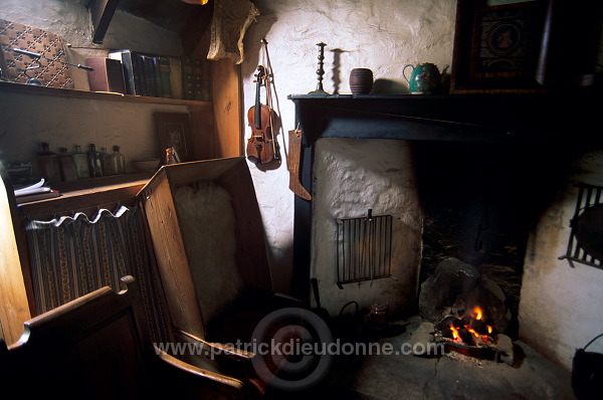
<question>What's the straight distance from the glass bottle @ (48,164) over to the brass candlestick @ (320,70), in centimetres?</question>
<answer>Estimated: 126.9 cm.</answer>
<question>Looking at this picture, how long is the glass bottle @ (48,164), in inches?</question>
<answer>Somewhere around 6.6 in.</answer>
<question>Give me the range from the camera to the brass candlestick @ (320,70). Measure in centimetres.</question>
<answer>It's roughly 185.8 cm from the lens.</answer>
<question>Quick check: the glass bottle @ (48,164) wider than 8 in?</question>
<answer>No.</answer>
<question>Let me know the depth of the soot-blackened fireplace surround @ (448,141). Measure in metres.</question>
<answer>That's 1.694 m.</answer>
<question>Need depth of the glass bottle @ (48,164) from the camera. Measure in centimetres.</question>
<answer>I'd estimate 156.9 cm.</answer>
